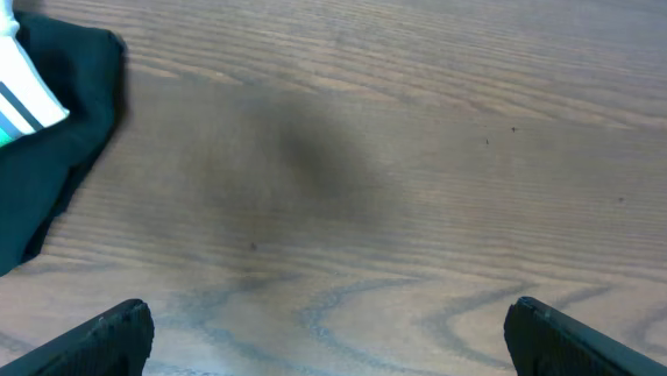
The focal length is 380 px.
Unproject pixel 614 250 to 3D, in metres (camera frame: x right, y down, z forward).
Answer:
(0.279, 0.063, 0.374)

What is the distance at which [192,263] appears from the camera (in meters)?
0.307

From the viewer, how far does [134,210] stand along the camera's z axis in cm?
31.3

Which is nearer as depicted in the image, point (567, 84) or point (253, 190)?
point (253, 190)

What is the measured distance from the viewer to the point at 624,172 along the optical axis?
409mm

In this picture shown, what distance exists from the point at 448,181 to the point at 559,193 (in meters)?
0.121

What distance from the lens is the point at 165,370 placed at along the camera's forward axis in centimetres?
27.8

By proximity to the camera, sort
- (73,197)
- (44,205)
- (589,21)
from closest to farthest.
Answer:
(44,205)
(73,197)
(589,21)

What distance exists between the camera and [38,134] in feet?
0.916

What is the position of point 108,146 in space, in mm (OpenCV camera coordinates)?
(-197, -37, 328)

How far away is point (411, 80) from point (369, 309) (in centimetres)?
23.9

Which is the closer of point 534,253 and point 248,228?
point 248,228

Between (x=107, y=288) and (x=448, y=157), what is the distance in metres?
0.322

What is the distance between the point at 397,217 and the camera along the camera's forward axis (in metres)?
0.349

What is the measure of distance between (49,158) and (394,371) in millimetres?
312

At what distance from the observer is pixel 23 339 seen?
270mm

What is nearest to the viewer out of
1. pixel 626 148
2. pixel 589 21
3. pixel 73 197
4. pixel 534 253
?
pixel 73 197

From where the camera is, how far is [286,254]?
322 millimetres

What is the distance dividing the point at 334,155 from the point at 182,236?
6.03 inches

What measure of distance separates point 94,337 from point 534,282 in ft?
1.202

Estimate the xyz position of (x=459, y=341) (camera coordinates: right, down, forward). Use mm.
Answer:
(106, 130, 320)

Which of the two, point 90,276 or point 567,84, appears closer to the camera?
point 90,276

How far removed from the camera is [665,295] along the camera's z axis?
0.367m
